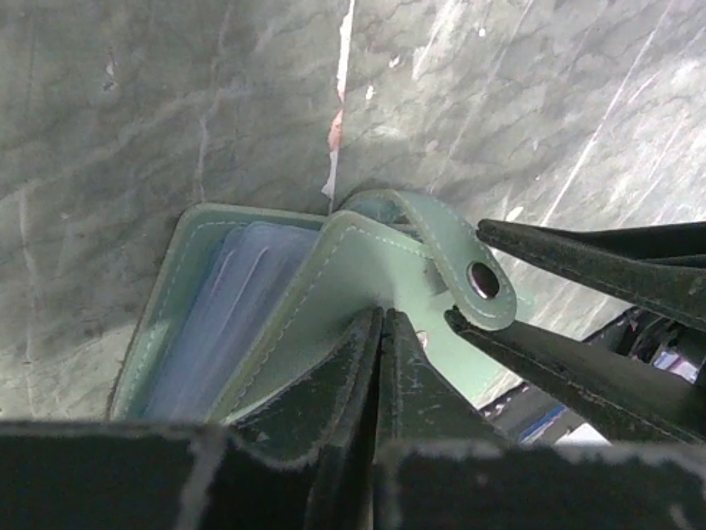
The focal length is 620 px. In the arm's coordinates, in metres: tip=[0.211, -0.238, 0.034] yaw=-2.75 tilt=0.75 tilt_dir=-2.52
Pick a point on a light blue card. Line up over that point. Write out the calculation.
Light blue card: at (231, 313)
Where the gripper would land: (314, 259)
Error right in the picture: about -0.027 m
Error up in the picture: about 0.003 m
Picture right, in the arm's axes = (cos(yaw), sin(yaw)) = (cos(-2.75), sin(-2.75)) = (-0.924, -0.382)
Picture up, in the arm's axes = (-sin(yaw), cos(yaw)) = (0.382, -0.924)
Move = error right * picture right + error up * picture up = -0.027 * (-0.924, -0.382) + 0.003 * (0.382, -0.924) = (0.026, 0.008) m
Target = tip + move = (0.211, -0.238) + (0.026, 0.008) = (0.237, -0.230) m
Distance to move = sqrt(0.026^2 + 0.008^2) = 0.027 m
Lined up to begin with (within 0.02 m)? 0.027 >= 0.02, so no
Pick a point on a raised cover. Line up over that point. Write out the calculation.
Raised cover: at (355, 270)
Where the gripper would land: (314, 259)
Error right in the picture: about -0.007 m (measured parallel to the ground, though from here the point appears right of the landing spot)
Error up in the picture: about 0.021 m
Picture right, in the arm's axes = (cos(yaw), sin(yaw)) = (cos(-2.75), sin(-2.75)) = (-0.924, -0.382)
Picture up, in the arm's axes = (-sin(yaw), cos(yaw)) = (0.382, -0.924)
Move = error right * picture right + error up * picture up = -0.007 * (-0.924, -0.382) + 0.021 * (0.382, -0.924) = (0.014, -0.017) m
Target = tip + move = (0.211, -0.238) + (0.014, -0.017) = (0.225, -0.255) m
Distance to move = sqrt(0.014^2 + (-0.017)^2) = 0.022 m
Lined up to begin with (within 0.02 m)? 0.022 >= 0.02, so no
